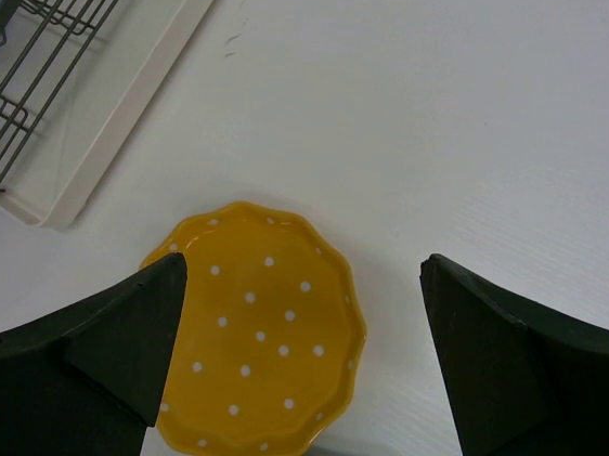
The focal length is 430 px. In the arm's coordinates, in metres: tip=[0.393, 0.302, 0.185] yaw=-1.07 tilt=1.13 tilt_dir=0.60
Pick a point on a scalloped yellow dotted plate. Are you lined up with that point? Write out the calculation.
Scalloped yellow dotted plate: pixel (270, 342)
Where the gripper would land, going straight down: (354, 291)
Error right in the picture: about -0.068 m
Error up in the picture: about -0.038 m
Picture right, in the arm's axes = (cos(yaw), sin(yaw)) = (cos(-1.07), sin(-1.07)) = (0.480, -0.877)
Picture up, in the arm's axes = (-sin(yaw), cos(yaw)) = (0.877, 0.480)
Move = error right * picture right + error up * picture up = -0.068 * (0.480, -0.877) + (-0.038) * (0.877, 0.480) = (-0.066, 0.041) m
Target = tip + move = (0.393, 0.302) + (-0.066, 0.041) = (0.327, 0.343) m
Length of the move = sqrt((-0.066)^2 + 0.041^2) = 0.078 m
Lined up (within 0.02 m)? 0.078 >= 0.02, so no
